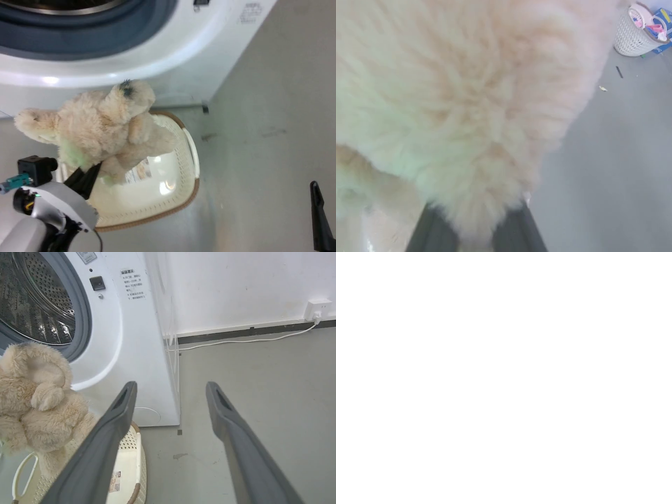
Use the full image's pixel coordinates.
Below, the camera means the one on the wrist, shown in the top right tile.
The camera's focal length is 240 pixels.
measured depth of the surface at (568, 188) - 27.3 in
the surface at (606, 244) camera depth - 26.0 in
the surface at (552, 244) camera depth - 22.5 in
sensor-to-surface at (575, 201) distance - 26.8 in
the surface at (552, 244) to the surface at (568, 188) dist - 6.9 in
